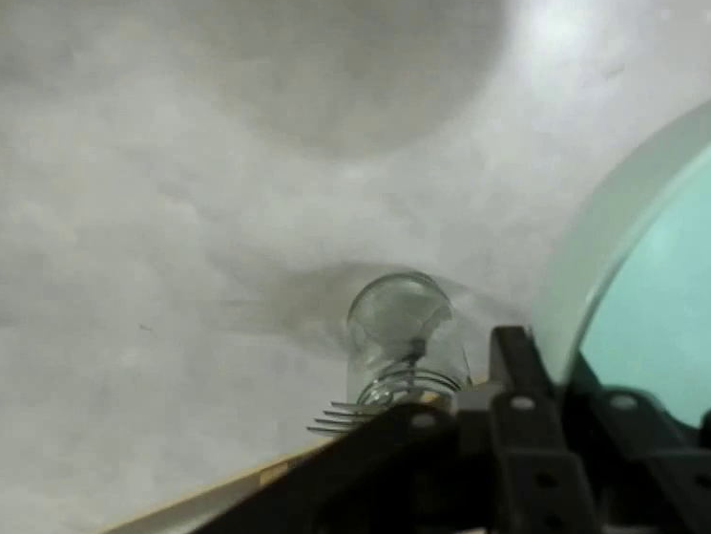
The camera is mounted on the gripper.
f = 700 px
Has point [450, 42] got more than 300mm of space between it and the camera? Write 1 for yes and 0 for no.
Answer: 1
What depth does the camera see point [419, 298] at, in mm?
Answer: 495mm
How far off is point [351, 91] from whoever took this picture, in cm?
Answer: 44.3cm
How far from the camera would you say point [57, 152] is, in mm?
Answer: 464mm
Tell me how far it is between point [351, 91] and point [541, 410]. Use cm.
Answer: 35.0cm
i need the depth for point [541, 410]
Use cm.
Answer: 12.2cm
